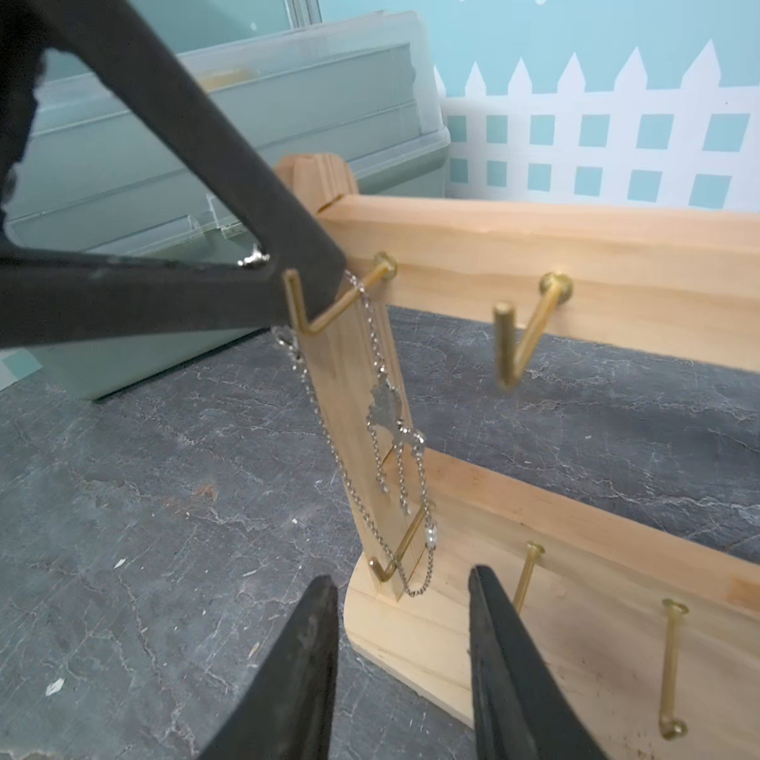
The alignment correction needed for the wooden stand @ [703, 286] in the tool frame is 5.1cm right and 6.7cm up.
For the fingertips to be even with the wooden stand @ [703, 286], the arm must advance 0.8cm.
